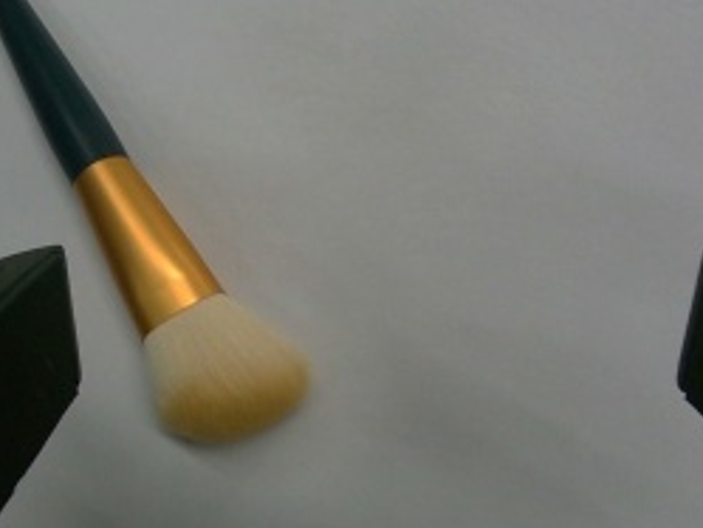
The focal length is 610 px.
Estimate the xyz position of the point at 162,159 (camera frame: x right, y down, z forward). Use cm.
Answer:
(-5.4, -3.0, 17.2)

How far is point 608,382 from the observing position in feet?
0.517

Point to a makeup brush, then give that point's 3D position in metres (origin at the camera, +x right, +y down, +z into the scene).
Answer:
[131,232], at (-0.054, -0.008, 0.148)

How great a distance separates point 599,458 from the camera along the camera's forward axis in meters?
0.153

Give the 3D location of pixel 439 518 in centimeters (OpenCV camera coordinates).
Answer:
(2.0, 6.0, 14.8)

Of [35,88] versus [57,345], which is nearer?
[57,345]

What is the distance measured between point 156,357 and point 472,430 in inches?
3.08

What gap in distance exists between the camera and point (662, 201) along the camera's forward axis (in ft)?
0.559

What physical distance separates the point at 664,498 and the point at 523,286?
0.059 meters

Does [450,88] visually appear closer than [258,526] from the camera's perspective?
No

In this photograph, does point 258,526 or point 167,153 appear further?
point 167,153

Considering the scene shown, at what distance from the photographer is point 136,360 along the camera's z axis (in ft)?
0.514

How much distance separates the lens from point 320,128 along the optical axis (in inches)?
6.87

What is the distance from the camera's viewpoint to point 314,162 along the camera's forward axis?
17.2cm

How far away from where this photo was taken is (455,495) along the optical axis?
150 millimetres

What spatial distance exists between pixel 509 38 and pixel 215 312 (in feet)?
0.389

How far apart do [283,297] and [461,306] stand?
4.6 cm

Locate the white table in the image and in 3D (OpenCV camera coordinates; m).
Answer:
[571, 114], at (0.063, -0.043, 0.177)

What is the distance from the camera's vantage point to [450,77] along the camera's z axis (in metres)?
0.179
